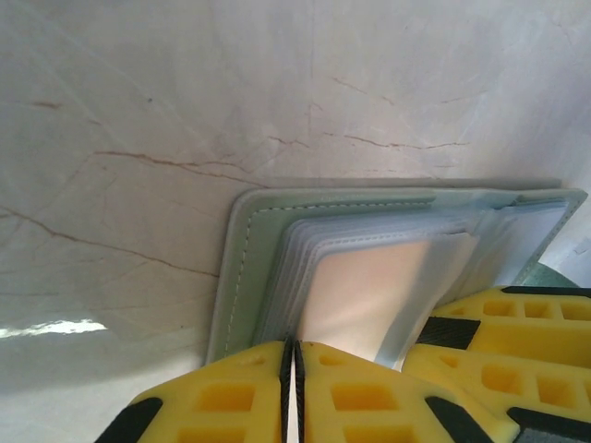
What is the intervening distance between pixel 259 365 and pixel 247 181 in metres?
0.038

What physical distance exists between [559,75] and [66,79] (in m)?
0.121

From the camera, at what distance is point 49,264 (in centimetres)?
5.9

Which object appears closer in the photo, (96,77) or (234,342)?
(96,77)

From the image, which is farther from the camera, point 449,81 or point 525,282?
point 525,282

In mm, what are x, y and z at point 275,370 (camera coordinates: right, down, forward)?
(-3, 29, 72)

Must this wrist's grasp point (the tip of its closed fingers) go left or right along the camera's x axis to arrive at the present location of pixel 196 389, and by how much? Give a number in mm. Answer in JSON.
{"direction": "left", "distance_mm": 18}

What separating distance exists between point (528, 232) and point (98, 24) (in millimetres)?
160

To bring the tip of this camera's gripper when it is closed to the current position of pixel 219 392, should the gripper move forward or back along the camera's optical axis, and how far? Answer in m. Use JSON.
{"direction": "back", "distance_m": 0.023}

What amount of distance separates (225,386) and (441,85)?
0.257 feet

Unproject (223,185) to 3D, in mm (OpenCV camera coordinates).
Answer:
(-12, -7, 67)

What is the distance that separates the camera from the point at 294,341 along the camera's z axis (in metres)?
0.094

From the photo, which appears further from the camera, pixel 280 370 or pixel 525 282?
pixel 525 282

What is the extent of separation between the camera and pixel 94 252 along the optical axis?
6.2cm

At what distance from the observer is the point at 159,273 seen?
0.235ft

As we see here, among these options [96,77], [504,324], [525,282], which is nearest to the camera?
[96,77]

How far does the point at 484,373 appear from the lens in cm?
10.6

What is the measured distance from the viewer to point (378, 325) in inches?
4.39

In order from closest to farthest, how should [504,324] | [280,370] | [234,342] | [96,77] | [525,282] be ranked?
1. [96,77]
2. [280,370]
3. [234,342]
4. [504,324]
5. [525,282]

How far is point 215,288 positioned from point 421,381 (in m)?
0.046

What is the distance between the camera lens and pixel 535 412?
8.9 centimetres

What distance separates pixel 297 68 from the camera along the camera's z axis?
61mm

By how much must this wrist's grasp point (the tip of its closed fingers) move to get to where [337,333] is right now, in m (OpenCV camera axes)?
(0.013, -0.004, 0.009)

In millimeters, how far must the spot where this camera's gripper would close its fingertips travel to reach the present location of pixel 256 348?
15

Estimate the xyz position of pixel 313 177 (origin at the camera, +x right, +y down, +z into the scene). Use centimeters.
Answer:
(0.5, -1.0, 7.7)

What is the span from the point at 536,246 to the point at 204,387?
0.512ft

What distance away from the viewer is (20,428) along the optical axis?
77 millimetres
